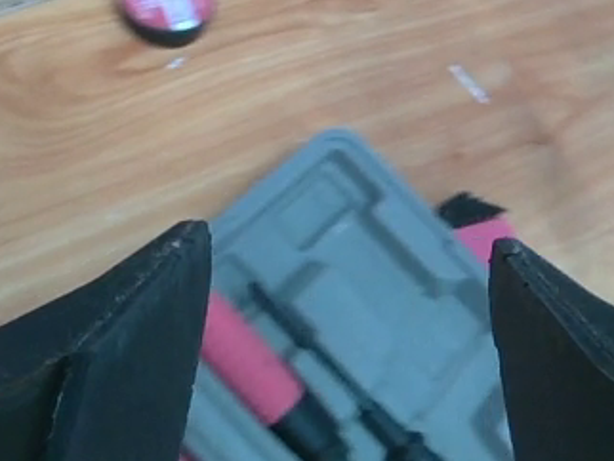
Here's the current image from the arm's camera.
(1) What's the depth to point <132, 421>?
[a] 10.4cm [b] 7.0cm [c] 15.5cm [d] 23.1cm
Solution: [a] 10.4cm
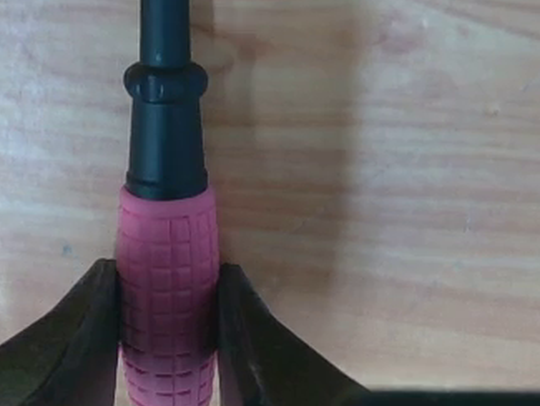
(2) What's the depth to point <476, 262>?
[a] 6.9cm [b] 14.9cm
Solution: [b] 14.9cm
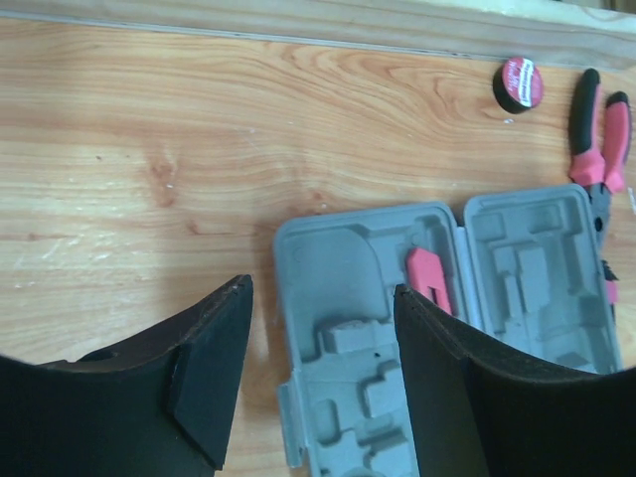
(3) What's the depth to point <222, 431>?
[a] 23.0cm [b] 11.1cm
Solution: [b] 11.1cm
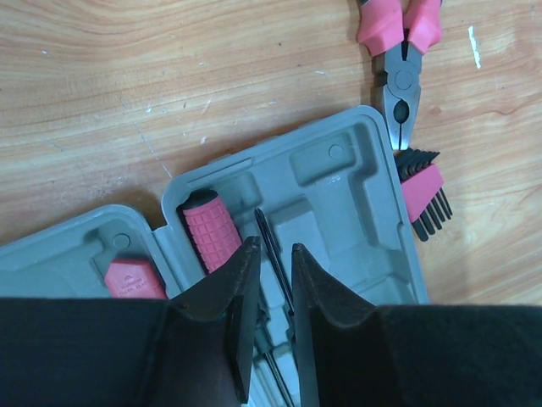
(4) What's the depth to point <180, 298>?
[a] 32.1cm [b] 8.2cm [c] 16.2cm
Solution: [b] 8.2cm
